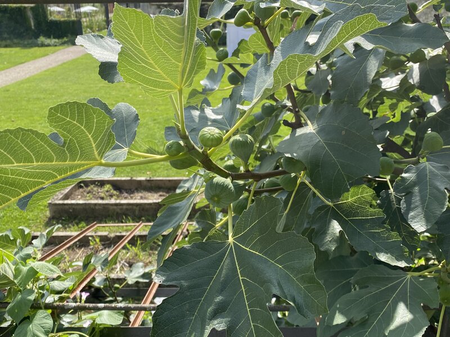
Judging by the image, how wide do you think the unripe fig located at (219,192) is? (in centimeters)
My estimate is 3.9 cm.
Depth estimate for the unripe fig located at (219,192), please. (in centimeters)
88.4 cm from the camera.
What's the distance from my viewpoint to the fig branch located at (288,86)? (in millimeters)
Maybe 1037 mm.
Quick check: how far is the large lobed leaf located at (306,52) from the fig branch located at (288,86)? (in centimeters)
18.9 cm or so.
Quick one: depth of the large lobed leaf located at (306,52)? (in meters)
About 0.850 m.
